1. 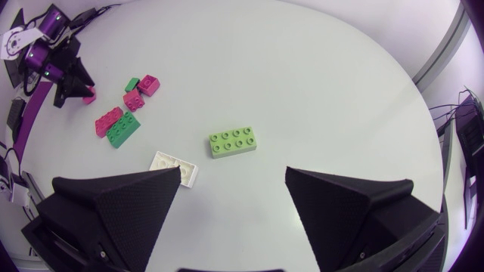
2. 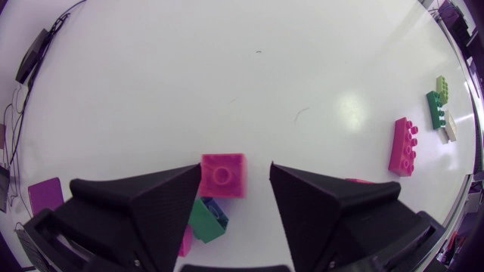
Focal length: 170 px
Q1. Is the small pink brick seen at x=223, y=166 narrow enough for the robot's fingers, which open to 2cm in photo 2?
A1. nope

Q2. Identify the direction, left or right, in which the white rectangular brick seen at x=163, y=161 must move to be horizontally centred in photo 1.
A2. right

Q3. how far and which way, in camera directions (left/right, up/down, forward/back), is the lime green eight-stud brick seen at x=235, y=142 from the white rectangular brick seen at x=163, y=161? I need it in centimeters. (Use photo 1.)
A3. right: 10.1cm, up: 2.7cm, forward: 1.5cm

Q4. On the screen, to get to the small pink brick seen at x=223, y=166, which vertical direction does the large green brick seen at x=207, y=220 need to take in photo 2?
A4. up

